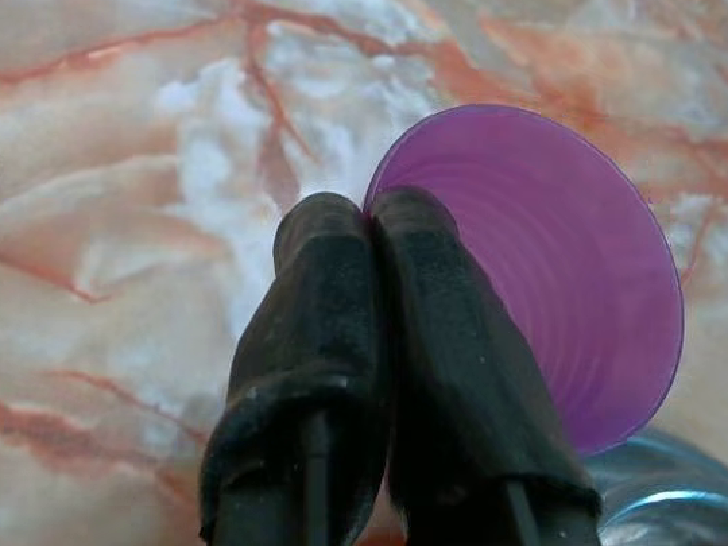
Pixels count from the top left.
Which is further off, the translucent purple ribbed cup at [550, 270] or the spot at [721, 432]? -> the spot at [721, 432]
